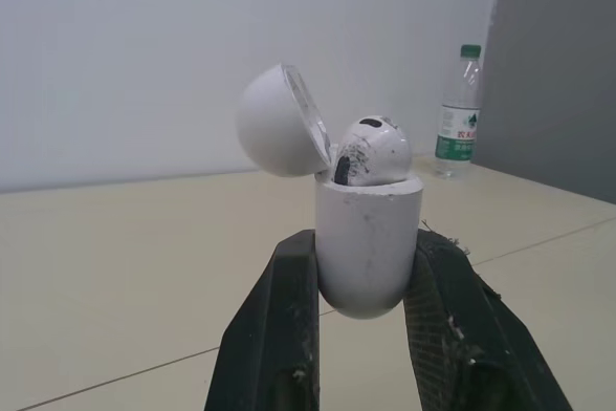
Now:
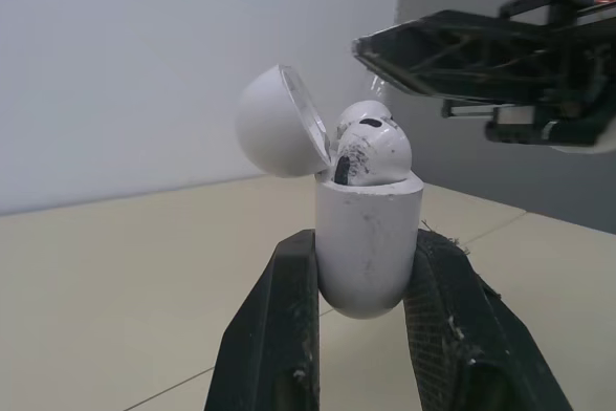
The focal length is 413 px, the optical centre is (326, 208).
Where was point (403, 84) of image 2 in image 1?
moved
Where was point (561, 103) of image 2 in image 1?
out of view
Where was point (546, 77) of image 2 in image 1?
moved
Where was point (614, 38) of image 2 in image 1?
out of view
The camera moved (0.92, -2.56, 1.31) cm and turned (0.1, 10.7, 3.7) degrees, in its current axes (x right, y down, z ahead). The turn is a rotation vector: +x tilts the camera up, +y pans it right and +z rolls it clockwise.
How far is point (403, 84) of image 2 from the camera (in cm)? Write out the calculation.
Same point in image 1: it moved, so can't triangulate
Depth ≈ 13.1 cm
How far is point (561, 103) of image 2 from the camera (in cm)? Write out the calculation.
Same point in image 1: out of view, so can't triangulate
Depth ≈ 14.6 cm
